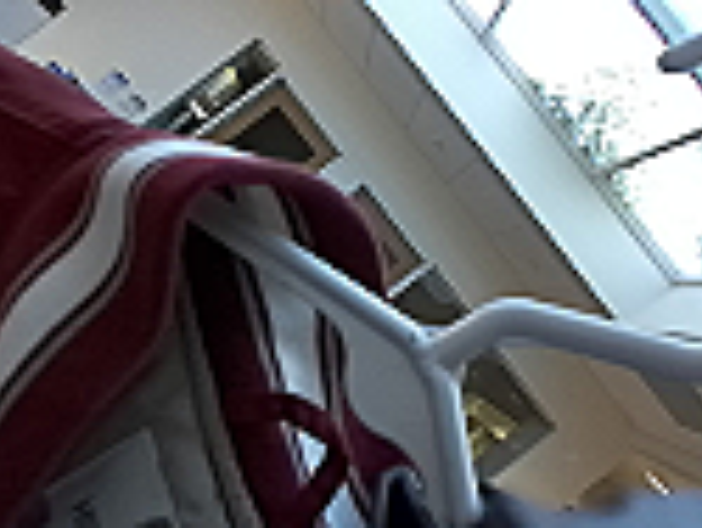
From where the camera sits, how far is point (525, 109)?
10.795 ft

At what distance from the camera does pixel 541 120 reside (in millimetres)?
3300

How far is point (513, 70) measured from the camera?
10.784 ft

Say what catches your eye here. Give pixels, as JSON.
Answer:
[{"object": "white hanger", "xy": [541, 328]}]

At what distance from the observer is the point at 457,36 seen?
3.264m
